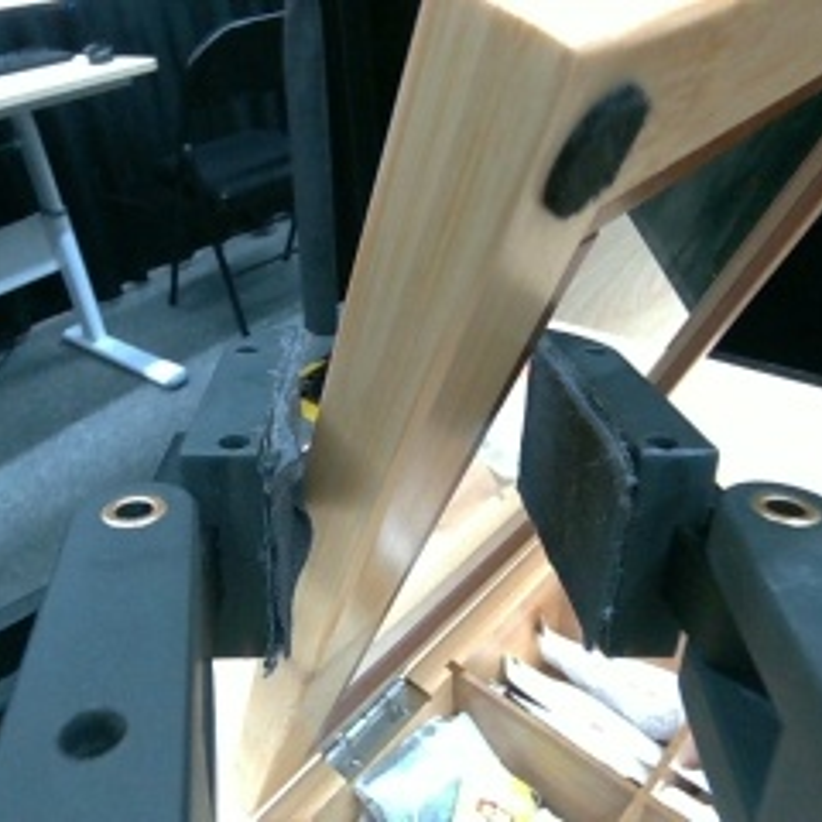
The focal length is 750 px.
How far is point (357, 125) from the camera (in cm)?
136.9
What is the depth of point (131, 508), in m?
0.08
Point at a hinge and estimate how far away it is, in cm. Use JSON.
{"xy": [371, 731], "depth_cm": 23.9}
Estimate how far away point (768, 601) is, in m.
0.06
